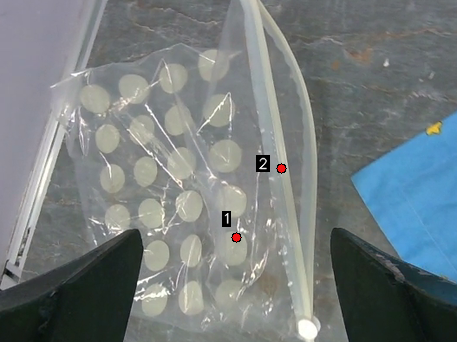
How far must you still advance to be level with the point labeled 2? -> Around 6.1 centimetres to go.
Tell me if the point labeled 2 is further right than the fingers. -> Yep.
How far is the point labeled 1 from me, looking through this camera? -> I'd estimate 29.8 centimetres.
